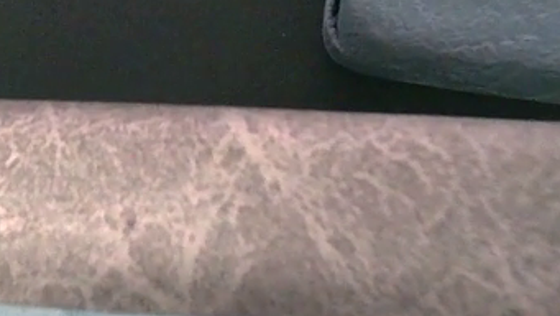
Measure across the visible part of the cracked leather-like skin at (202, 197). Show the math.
True size ≈ 1.7 cm
Edges: (197, 315), (207, 107)
Size in pixels = √((207 - 197)² + (315 - 107)²) = 208 px
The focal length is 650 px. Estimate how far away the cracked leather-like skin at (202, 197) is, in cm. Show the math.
Distance = focal length · true size / size in pixels = 650 · 1.7 / 208 = 5.3 cm
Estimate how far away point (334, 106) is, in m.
0.131
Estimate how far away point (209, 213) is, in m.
0.051
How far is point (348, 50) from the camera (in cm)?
11.3
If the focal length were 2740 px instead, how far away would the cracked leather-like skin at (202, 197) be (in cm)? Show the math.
Distance = focal length · true size / size in pixels = 2740 · 1.7 / 208 = 22.4 cm
